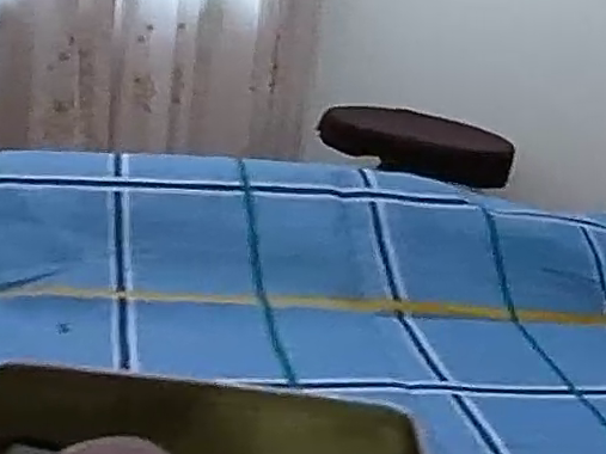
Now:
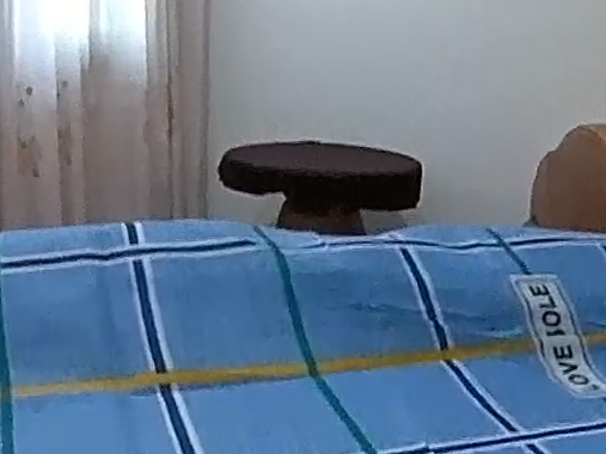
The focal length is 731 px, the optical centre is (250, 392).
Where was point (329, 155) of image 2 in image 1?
[426, 126]
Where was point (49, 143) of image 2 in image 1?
[163, 81]
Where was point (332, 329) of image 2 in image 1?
[529, 285]
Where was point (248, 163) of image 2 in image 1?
[349, 123]
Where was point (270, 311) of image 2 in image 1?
[481, 262]
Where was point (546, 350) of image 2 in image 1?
out of view
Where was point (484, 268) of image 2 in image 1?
out of view
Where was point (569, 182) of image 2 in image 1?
out of view
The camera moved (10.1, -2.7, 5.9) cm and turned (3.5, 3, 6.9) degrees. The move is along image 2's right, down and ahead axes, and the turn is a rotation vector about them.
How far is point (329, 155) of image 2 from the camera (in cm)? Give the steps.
Same point in image 1: (426, 126)
Lens distortion: too large to triangulate
Estimated depth ≈ 216.0 cm
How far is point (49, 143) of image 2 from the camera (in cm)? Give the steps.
Same point in image 1: (163, 81)
Lens distortion: too large to triangulate
Estimated depth ≈ 167.8 cm
